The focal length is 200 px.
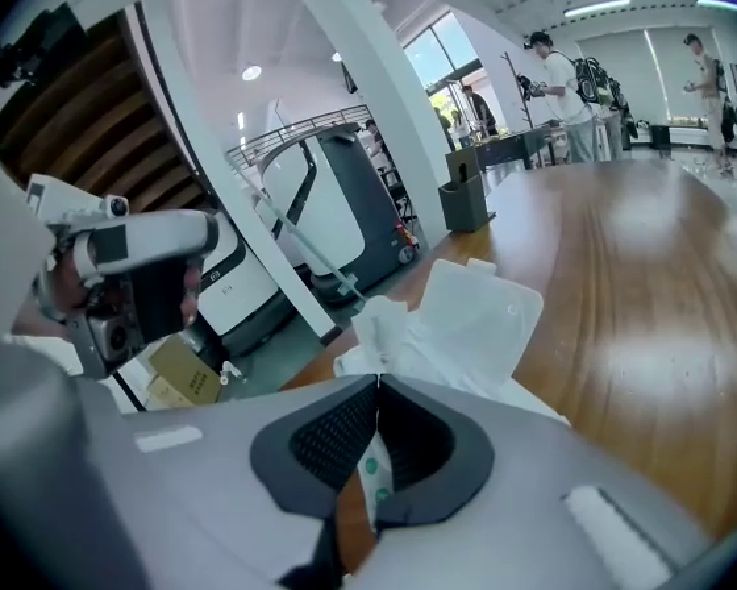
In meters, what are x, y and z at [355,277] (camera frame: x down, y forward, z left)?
(-0.106, 1.186, 0.075)

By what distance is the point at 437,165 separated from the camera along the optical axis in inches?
30.90

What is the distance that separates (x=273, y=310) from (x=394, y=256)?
3.088 feet

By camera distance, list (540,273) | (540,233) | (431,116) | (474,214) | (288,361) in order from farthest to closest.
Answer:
(288,361) > (431,116) > (474,214) > (540,233) > (540,273)

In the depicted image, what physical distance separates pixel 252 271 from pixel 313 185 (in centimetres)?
76.5

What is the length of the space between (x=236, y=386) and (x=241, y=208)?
109.1 centimetres

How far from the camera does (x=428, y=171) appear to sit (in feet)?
2.637

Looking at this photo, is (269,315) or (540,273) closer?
(540,273)

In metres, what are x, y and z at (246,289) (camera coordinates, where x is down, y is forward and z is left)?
(-0.032, 1.316, 0.874)

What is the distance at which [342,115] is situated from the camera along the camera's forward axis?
17.274 feet

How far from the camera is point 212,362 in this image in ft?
4.221

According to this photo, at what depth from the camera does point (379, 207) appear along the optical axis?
1.140 m

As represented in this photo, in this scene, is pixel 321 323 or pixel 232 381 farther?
pixel 232 381

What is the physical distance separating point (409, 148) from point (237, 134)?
6.635 metres

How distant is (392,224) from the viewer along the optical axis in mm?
1191

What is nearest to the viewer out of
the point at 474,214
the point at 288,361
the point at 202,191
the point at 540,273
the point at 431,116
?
the point at 540,273

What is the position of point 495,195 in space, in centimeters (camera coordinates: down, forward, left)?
(-27.6, 45.5, -35.6)

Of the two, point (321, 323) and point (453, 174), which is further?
point (321, 323)

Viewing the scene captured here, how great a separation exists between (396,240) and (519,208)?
908 mm

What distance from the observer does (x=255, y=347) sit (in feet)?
4.456

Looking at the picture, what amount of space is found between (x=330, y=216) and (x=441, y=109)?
5.499 meters

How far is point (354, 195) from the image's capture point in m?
1.071

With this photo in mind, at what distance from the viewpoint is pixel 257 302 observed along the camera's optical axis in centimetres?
136.3
